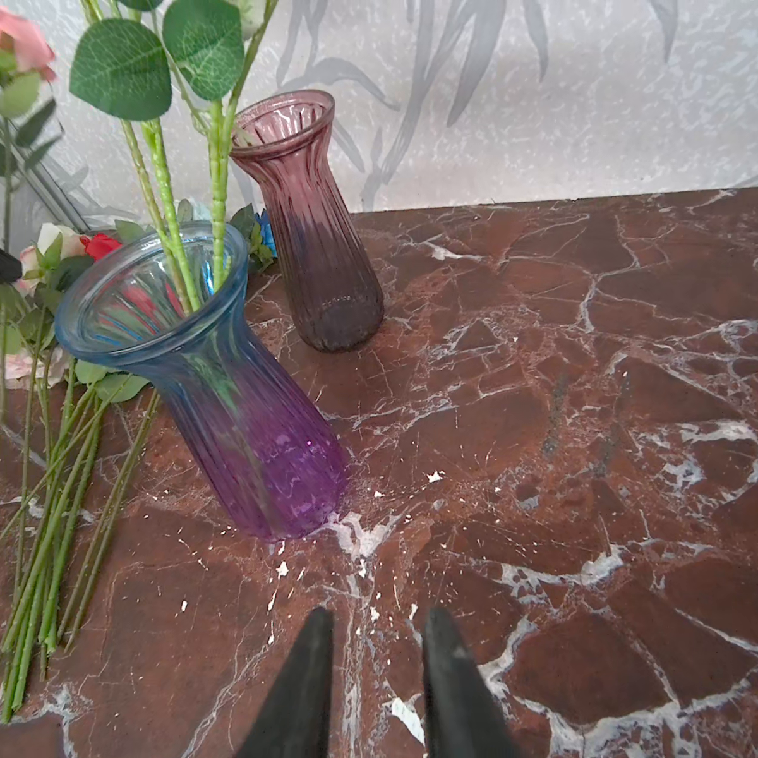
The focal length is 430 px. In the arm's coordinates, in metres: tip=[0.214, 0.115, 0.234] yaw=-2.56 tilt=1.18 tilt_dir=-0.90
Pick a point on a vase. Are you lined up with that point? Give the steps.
Vase: pixel (327, 319)
Going straight down, the gripper lands at: (449, 719)
Gap right in the picture ≈ -0.081 m
Gap up in the picture ≈ 0.310 m
Picture right, in the arm's axes = (cos(yaw), sin(yaw)) = (cos(-2.56), sin(-2.56)) = (-0.836, -0.549)
Picture up, in the arm's axes = (-sin(yaw), cos(yaw)) = (0.549, -0.836)
Move = gap right × picture right + gap up × picture up = -0.081 × (-0.836, -0.549) + 0.310 × (0.549, -0.836) = (0.238, -0.215) m
Target = tip + move = (0.214, 0.115) + (0.238, -0.215) = (0.452, -0.100) m
Distance to move = √(0.238² + (-0.215)²) = 0.321 m
Lined up (within 0.02 m)? 0.321 ≥ 0.02, so no
